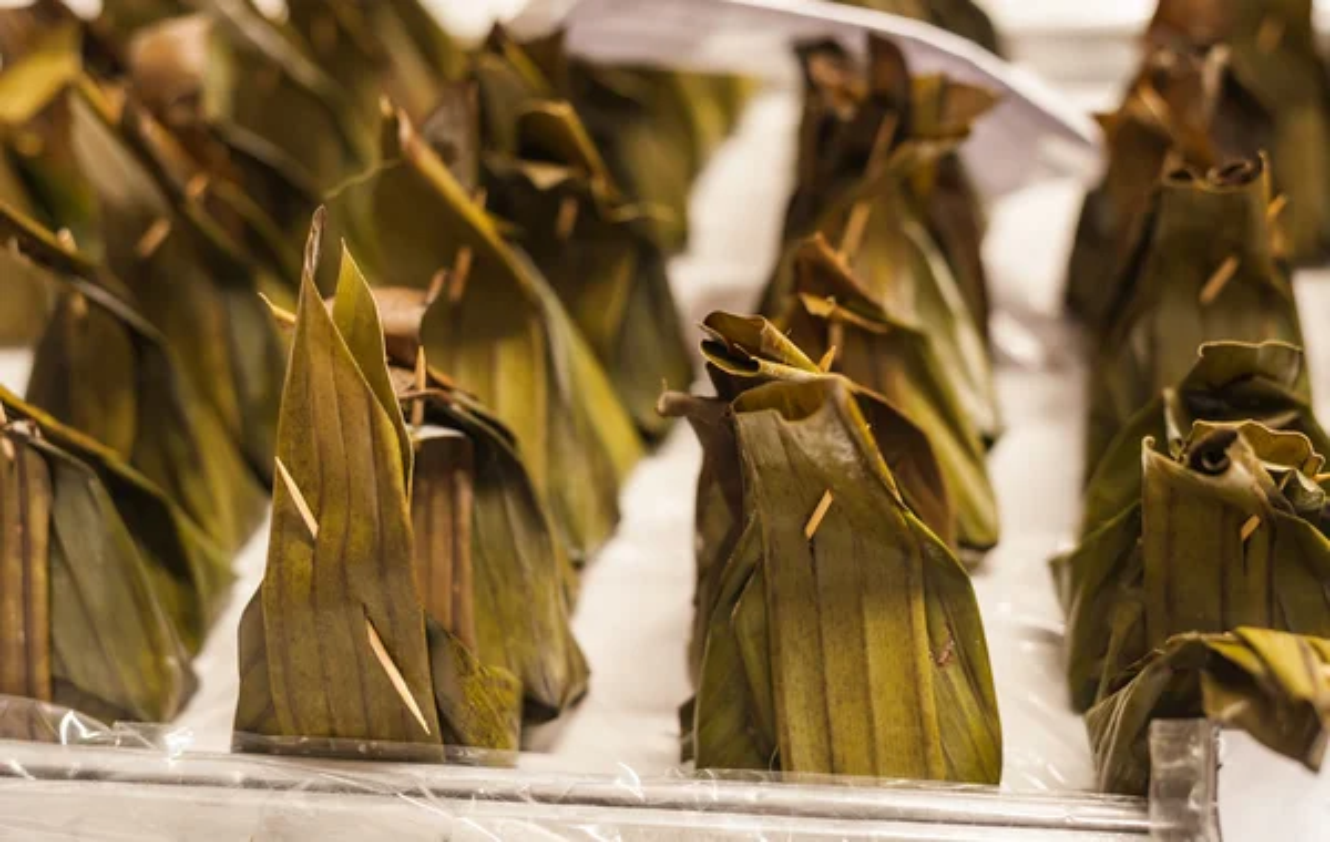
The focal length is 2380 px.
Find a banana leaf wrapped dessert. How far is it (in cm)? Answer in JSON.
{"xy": [364, 559], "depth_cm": 55.1}
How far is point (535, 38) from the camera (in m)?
0.754
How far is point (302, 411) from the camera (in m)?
0.543
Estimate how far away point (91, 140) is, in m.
0.688
